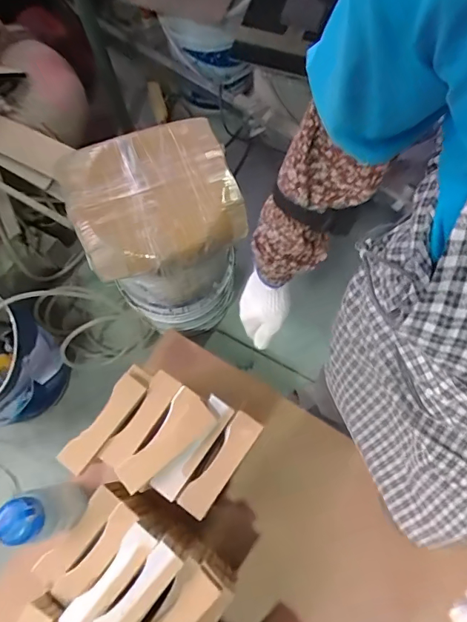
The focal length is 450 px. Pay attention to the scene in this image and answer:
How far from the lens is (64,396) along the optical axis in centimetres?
117.6

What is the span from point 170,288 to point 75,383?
1.476 feet

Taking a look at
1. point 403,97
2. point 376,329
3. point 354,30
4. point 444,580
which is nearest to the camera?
point 354,30

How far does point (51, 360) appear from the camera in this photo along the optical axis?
3.680 ft

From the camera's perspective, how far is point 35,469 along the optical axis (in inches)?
46.04

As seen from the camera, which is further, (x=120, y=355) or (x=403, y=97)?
(x=120, y=355)

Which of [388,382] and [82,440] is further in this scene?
[82,440]

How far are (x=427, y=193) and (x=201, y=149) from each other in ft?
1.771

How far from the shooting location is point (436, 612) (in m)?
0.954

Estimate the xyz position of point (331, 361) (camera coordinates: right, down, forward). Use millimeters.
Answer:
(155, 80, 711)

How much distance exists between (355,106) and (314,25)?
89.8 centimetres

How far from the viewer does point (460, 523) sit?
0.570m

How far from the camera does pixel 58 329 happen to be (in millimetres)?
1198

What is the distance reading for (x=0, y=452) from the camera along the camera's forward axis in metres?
1.166

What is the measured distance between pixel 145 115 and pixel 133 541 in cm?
118.4

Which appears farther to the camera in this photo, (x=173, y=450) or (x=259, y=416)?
(x=259, y=416)

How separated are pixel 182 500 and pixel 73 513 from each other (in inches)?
11.45

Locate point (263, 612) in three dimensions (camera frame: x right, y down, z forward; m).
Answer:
(0.063, 0.631, 0.943)

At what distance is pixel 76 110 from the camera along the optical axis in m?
1.188

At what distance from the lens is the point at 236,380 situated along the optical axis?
108.7 centimetres

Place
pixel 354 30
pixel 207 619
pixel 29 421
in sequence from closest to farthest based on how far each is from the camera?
1. pixel 354 30
2. pixel 207 619
3. pixel 29 421

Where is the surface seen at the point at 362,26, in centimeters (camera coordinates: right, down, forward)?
(7.7, -17.0, 26.9)

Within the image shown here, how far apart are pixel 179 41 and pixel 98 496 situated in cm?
108.3
